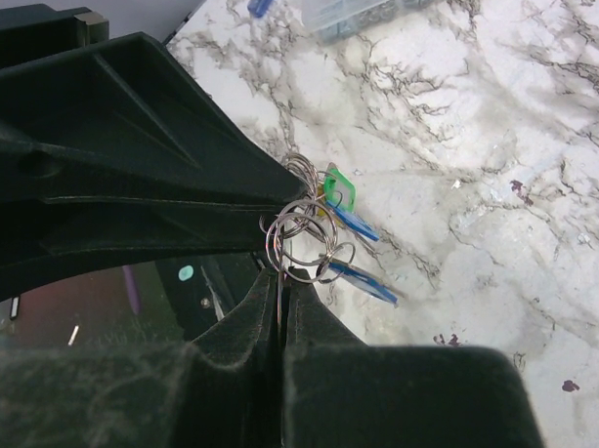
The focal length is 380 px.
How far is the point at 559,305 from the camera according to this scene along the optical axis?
273mm

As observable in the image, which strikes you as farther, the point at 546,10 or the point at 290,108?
the point at 290,108

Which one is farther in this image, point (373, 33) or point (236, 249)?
point (373, 33)

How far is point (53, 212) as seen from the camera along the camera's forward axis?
0.127 m

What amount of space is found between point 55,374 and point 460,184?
0.341m

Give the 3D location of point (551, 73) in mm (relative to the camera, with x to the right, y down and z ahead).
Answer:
(211, -126, 315)

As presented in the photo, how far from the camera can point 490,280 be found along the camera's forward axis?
0.300m

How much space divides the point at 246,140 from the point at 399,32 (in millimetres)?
334

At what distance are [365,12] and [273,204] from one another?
1.132ft

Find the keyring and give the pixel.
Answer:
(299, 236)

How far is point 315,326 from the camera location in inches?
3.38

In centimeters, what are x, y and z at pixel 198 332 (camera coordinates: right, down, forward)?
(-11.3, 12.2, 43.0)

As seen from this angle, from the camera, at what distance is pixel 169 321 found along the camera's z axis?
1.498ft

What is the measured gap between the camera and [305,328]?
0.084m

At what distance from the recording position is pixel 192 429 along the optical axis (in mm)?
38

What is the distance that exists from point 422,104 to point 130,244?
12.50 inches

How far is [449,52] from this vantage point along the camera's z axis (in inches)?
14.38

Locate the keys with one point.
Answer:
(352,224)
